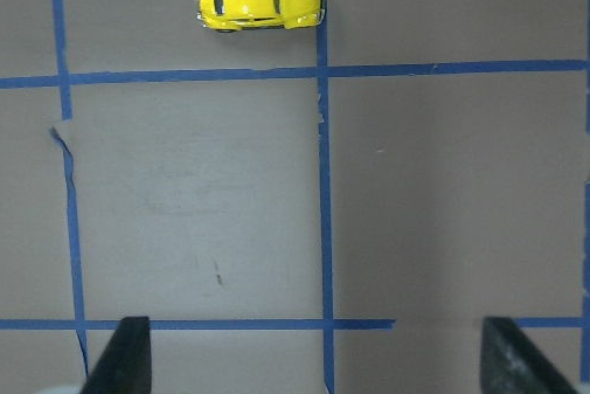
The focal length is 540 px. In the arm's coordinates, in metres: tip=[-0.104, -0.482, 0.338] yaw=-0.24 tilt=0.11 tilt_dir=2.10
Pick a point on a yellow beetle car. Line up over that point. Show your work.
Yellow beetle car: at (234, 4)
Spot straight below the gripper: (314, 184)
Offset right in the image ≈ -0.065 m
Offset up in the image ≈ 0.159 m
Image right, in the arm's axes = (cos(yaw), sin(yaw)) = (cos(-0.24), sin(-0.24)) = (0.971, -0.238)
Image up, in the arm's axes = (-sin(yaw), cos(yaw)) = (0.238, 0.971)
Move = offset right * image right + offset up * image up = -0.065 * (0.971, -0.238) + 0.159 * (0.238, 0.971) = (-0.025, 0.170) m
Goal = tip + move = (-0.104, -0.482) + (-0.025, 0.170) = (-0.129, -0.312) m
Length of the move = sqrt((-0.025)^2 + 0.170^2) = 0.172 m
Lined up before moving (within 0.02 m)? 0.172 >= 0.02, so no
